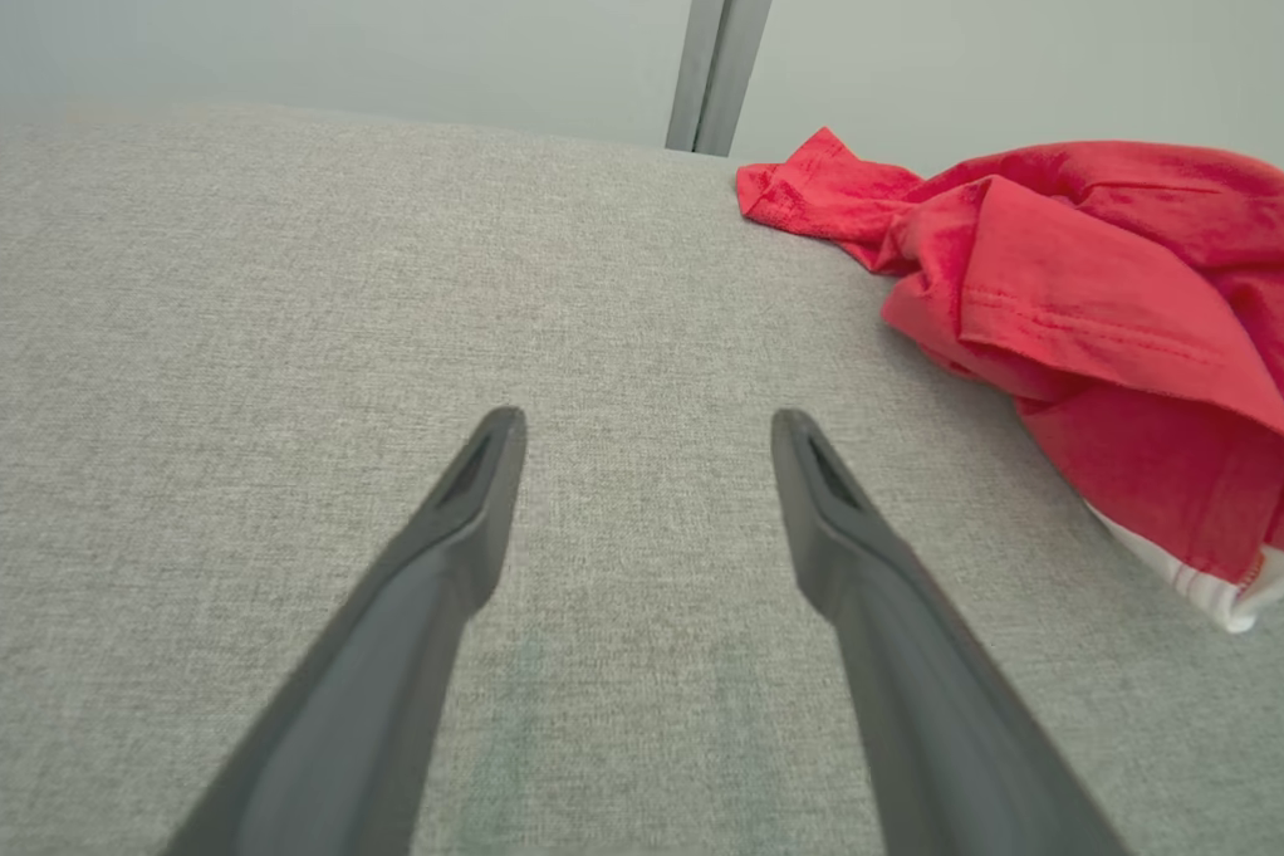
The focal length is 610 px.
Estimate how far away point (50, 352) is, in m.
0.18
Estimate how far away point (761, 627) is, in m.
0.16
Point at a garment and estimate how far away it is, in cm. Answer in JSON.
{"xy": [1133, 324], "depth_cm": 17.3}
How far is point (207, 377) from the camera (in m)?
0.18
